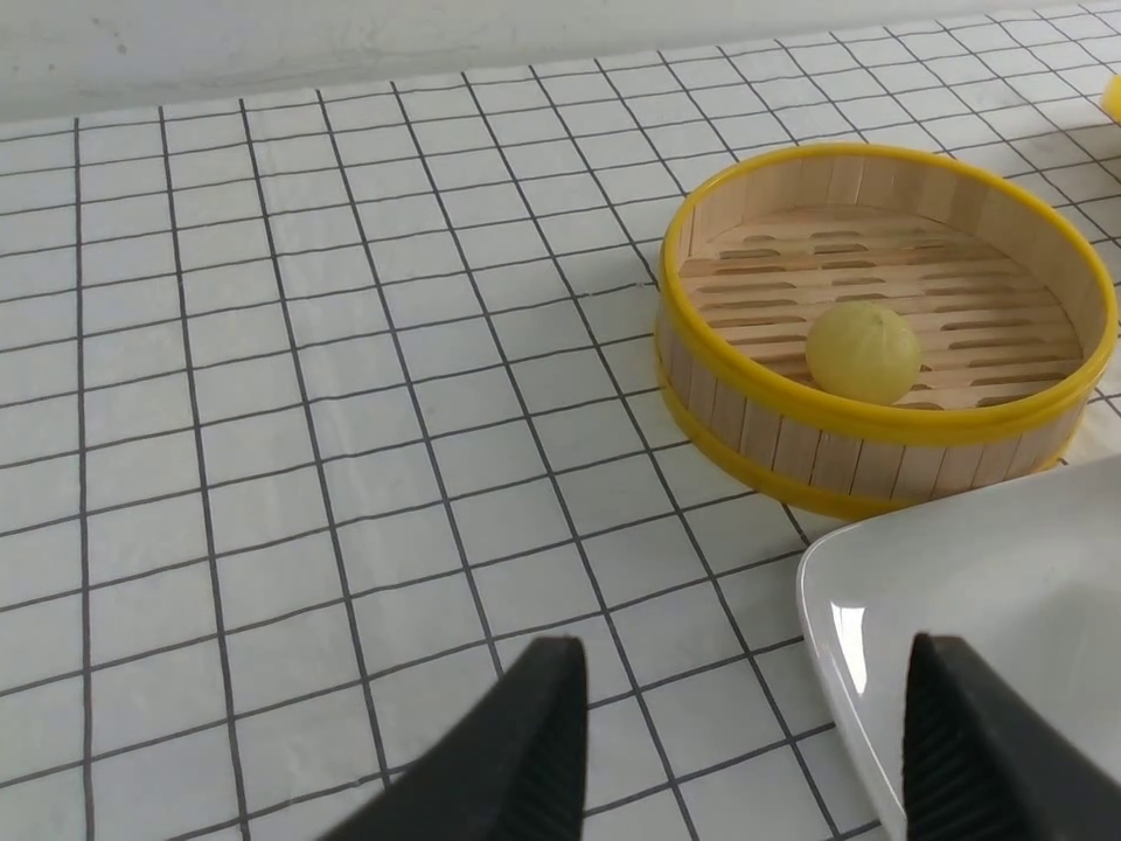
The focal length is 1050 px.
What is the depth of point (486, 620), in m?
0.44
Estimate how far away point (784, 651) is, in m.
0.44
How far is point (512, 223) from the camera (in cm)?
63.3
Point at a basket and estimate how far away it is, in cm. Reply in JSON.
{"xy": [829, 223], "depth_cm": 60.4}
